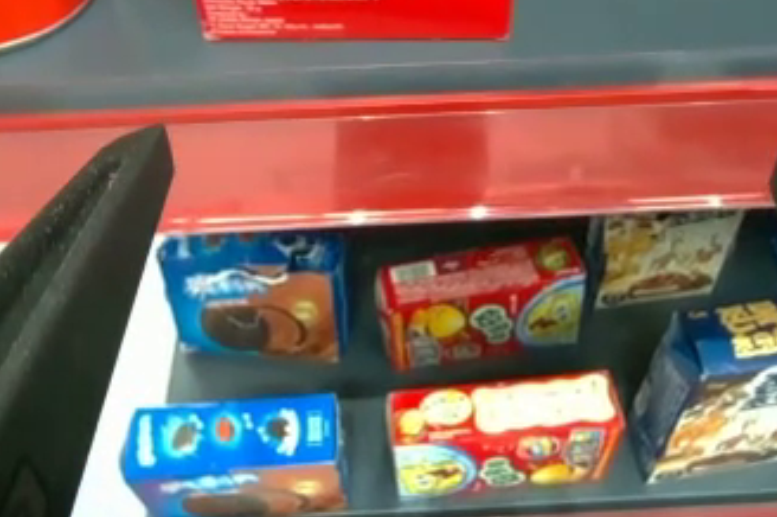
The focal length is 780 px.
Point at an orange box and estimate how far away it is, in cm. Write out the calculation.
Pixel: (491, 435)
Endpoints: (392, 446), (623, 424)
Size in pixels = sqrt((623 - 392)^2 + (446 - 424)^2) = 232 px
Real size: about 14.1 cm
Depth = focal length * real size / size in pixels = 780 * 14.1 / 232 = 47.4 cm
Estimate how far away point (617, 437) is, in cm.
48.1
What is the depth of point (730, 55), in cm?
22.3
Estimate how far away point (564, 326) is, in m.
0.562
